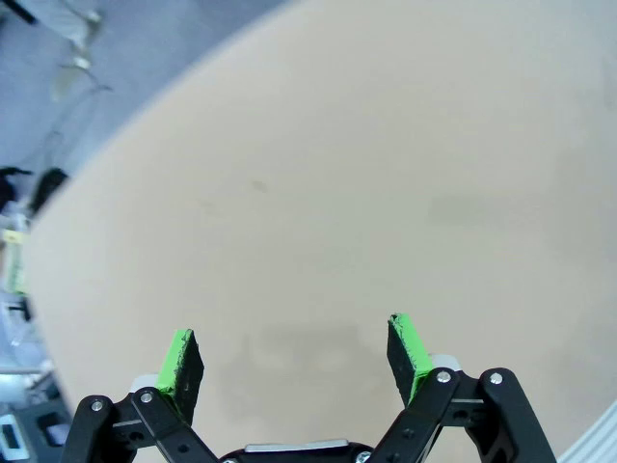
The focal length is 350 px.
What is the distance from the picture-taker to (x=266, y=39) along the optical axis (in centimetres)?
38.3

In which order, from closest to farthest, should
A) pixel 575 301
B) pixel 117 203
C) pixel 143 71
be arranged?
pixel 575 301, pixel 117 203, pixel 143 71

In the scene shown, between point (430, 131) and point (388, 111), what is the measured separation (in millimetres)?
47

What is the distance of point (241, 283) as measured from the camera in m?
0.330

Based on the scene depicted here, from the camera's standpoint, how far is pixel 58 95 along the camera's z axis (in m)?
1.803

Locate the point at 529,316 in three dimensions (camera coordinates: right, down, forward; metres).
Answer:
(0.206, 0.075, 0.274)

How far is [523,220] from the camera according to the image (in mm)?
293

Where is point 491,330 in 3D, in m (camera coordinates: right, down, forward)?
(0.166, 0.085, 0.279)

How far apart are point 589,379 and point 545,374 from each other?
0.193 feet

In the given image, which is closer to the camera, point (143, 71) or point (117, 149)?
point (117, 149)

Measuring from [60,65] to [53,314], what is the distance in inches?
99.58

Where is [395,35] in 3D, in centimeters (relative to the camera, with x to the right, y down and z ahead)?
(10.3, -23.6, 35.4)

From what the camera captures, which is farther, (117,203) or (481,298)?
(117,203)

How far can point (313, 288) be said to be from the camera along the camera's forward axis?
1.038 ft

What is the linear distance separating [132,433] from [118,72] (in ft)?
7.160

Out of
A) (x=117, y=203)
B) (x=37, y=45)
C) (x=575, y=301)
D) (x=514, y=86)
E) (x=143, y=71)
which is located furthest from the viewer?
(x=37, y=45)

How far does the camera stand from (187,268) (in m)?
0.345

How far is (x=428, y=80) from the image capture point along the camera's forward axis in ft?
1.105

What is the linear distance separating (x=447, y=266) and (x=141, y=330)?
1.049 feet

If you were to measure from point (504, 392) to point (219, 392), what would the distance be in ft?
0.949

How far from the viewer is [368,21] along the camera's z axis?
364 millimetres

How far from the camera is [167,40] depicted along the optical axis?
165.7cm

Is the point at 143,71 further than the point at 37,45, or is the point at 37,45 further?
the point at 37,45
